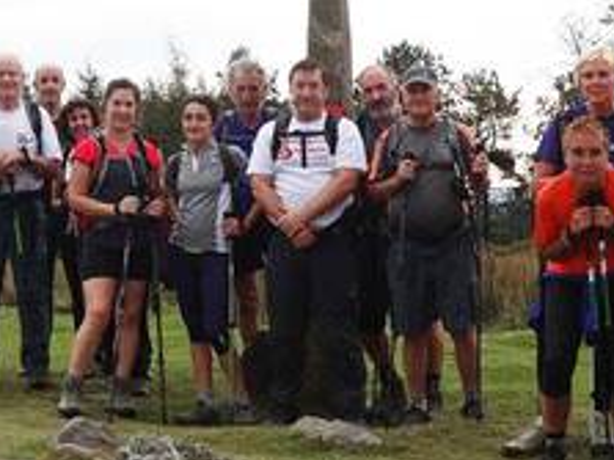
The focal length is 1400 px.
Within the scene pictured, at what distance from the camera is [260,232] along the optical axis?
337 inches

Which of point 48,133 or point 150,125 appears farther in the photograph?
point 150,125

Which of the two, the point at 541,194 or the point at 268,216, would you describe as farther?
the point at 268,216

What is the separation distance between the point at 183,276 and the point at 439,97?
183 centimetres

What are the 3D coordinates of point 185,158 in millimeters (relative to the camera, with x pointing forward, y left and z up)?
(8380, 718, 427)

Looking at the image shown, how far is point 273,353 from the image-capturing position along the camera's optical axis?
8226 mm

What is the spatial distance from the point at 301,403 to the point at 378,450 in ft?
3.57

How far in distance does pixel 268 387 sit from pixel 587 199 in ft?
8.81

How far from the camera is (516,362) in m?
10.8

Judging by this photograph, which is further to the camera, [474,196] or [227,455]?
[474,196]

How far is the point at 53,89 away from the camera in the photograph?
9.96m

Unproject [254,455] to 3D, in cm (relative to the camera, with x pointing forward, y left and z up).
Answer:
(675, 25, -109)

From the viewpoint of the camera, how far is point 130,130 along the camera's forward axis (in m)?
8.61

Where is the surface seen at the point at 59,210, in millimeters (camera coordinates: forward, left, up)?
(9630, 1684, 132)

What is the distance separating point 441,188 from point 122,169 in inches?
80.0

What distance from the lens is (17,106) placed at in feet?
30.6

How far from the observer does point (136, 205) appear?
821 centimetres

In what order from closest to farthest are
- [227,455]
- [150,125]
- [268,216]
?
[227,455] < [268,216] < [150,125]

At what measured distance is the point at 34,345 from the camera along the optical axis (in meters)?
9.31

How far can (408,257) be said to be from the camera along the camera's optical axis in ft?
25.0

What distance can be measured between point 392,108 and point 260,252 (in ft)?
3.99

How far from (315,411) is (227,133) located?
1926mm

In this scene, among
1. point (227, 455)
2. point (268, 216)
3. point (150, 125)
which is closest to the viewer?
point (227, 455)
